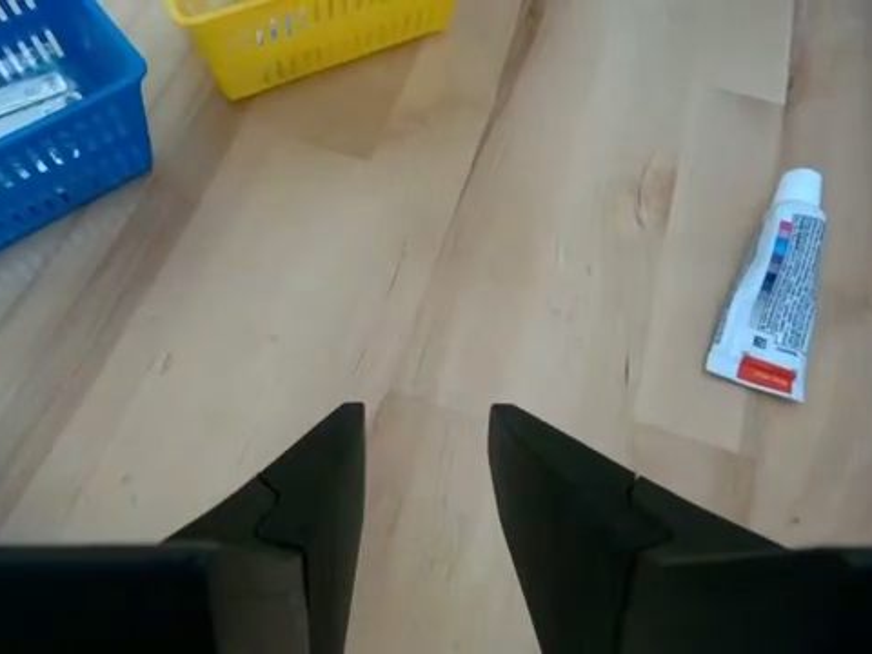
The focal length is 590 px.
Where is the small white tube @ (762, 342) left-right relative to the gripper fingers, and how far (cm)?
Answer: right 14.2 cm
how much left or right till im lined up with the yellow basket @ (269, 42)
Report lengths in cm.
Answer: left 6.0 cm
How far forward must the end effector still travel before its fingertips come level with the small white tube (cm)?
Answer: 12.0 cm
Where is the yellow basket vertically relative to where my hand is pointing, in the wrist camera image (cm)?
Answer: up 8.9 cm
